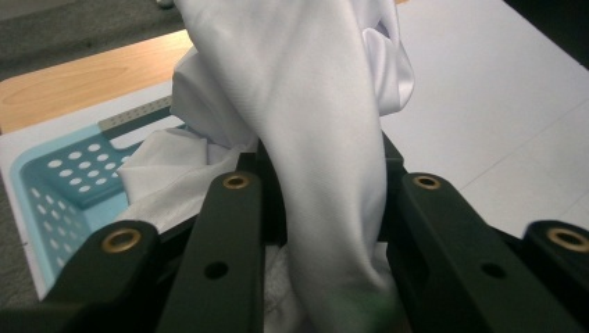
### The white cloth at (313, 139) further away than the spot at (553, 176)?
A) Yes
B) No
B

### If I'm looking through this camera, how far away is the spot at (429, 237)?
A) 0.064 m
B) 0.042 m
A

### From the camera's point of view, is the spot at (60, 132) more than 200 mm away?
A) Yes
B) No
A

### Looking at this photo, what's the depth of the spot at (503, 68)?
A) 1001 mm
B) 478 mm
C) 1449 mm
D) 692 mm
B

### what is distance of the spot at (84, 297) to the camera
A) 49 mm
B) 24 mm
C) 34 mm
A

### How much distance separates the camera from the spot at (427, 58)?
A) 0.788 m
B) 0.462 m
B

